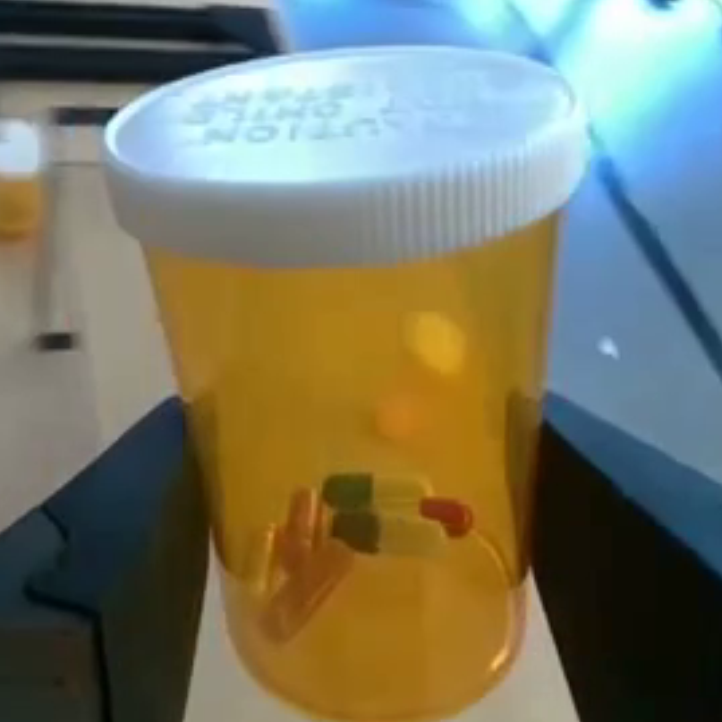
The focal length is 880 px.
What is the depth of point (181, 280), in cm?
8.0
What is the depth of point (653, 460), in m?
0.09
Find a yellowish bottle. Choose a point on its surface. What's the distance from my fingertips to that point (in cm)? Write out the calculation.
Where the fingertips would meet: at (372, 431), depth ≈ 10.9 cm
Yellowish bottle: at (342, 183), depth ≈ 6.8 cm
Forward = object depth - fingertip depth = 6.8 - 10.9 = -4.1 cm
Right of the fingertips ≈ -0.6 cm
Down from the fingertips ≈ -2.6 cm
Straight-line distance = √(forward² + right² + down²) = √((-4.1)² + (-0.6)² + (-2.6)²) = 4.9 cm
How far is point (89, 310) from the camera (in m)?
0.54
